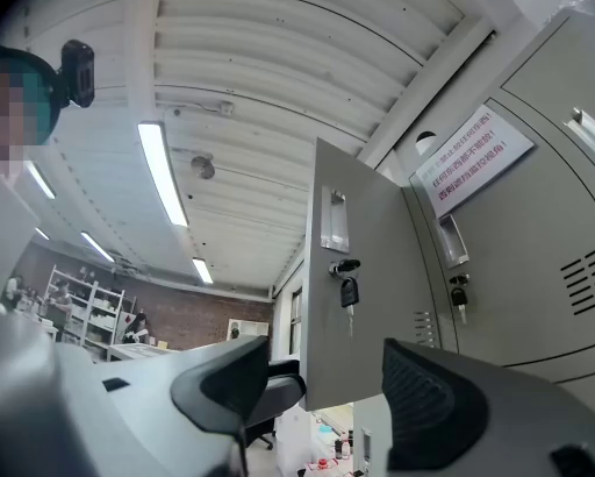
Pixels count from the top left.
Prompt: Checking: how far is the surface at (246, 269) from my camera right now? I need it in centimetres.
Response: 383.6 cm

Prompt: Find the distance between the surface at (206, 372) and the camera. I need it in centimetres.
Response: 4.5 cm

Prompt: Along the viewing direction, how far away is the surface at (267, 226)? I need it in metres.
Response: 2.482 m

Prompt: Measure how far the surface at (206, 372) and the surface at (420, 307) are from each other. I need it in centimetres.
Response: 29.4 cm

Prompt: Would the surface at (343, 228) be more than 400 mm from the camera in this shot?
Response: no

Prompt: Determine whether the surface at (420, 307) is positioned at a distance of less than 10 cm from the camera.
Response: no

